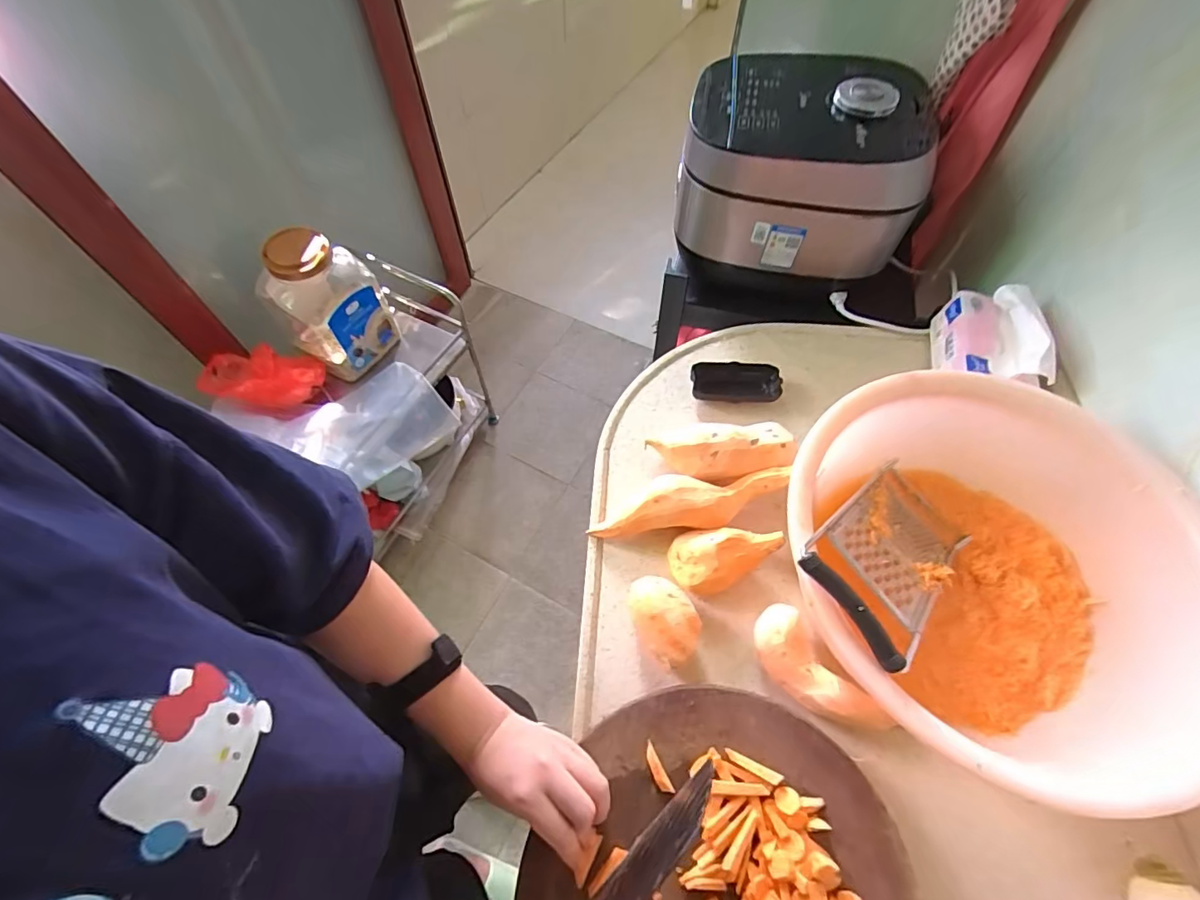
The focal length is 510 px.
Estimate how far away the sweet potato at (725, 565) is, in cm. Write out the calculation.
Endpoints: (667, 555), (784, 542)
Real size ≈ 12.2 cm
Size in pixels = √((784 - 667)² + (555 - 542)²) = 118 px
Distance from the camera = focal length · real size / size in pixels = 510 · 12.2 / 118 = 52.7 cm
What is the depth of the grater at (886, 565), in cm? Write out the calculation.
Endpoints: (807, 540), (916, 651)
Real size ≈ 14.6 cm
Size in pixels = √((916 - 807)² + (651 - 540)²) = 156 px
Distance from the camera = focal length · real size / size in pixels = 510 · 14.6 / 156 = 47.7 cm
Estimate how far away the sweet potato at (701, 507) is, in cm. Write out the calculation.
Endpoints: (588, 533), (789, 467)
Real size ≈ 22.6 cm
Size in pixels = √((789 - 588)² + (533 - 467)²) = 212 px
Distance from the camera = focal length · real size / size in pixels = 510 · 22.6 / 212 = 54.4 cm
